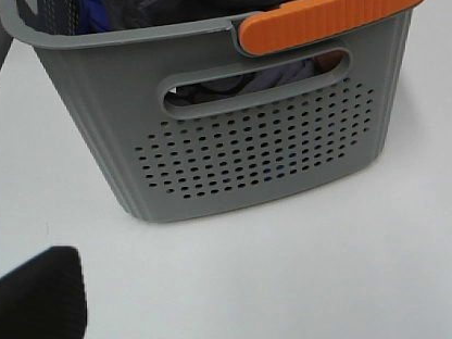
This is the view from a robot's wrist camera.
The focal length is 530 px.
approach-axis distance from the jaw tips to the grey basket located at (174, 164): 23.8 centimetres.
the grey basket offset left or right of the gripper: 7.9 centimetres to the left.
